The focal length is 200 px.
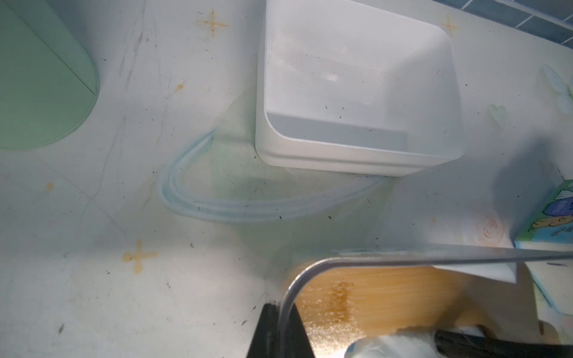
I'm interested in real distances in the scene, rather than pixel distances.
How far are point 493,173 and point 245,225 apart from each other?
332 millimetres

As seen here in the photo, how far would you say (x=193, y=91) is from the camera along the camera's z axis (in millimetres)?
192

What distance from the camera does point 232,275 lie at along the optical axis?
0.570 feet

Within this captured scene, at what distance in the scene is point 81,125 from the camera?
6.51 inches

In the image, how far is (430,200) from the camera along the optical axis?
0.771ft

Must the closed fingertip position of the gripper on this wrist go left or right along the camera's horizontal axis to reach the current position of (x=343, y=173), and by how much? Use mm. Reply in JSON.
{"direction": "right", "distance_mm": 68}

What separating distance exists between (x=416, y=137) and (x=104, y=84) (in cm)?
31.2

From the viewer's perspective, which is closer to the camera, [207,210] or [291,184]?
[207,210]

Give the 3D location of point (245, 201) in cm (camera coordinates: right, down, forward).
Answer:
(-3.2, 0.9, 18.6)

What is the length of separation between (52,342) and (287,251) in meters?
0.180

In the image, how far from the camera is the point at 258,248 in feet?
0.597

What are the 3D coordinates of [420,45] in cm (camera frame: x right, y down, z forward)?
(14.5, -14.2, 20.7)

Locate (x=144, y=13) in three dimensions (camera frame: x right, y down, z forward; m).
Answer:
(-0.130, -0.161, 0.193)

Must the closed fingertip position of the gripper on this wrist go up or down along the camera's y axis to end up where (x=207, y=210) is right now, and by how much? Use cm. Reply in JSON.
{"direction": "up", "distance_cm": 3.5}

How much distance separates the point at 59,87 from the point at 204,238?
0.140 m

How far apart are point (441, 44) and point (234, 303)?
0.300m

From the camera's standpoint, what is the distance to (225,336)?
0.543 ft

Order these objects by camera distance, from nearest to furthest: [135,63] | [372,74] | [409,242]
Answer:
1. [135,63]
2. [409,242]
3. [372,74]

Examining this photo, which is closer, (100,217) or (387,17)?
(100,217)

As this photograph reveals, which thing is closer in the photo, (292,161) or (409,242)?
(292,161)

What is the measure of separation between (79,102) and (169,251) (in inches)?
5.05

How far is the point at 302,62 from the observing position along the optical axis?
0.223 metres

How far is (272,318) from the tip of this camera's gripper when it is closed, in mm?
15

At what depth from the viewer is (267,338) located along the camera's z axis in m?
0.070

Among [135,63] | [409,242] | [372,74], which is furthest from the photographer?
[372,74]

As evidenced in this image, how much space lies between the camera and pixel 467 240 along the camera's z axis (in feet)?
0.782

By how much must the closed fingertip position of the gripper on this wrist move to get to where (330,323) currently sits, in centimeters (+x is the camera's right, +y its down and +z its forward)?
(3.7, 3.9, 5.1)
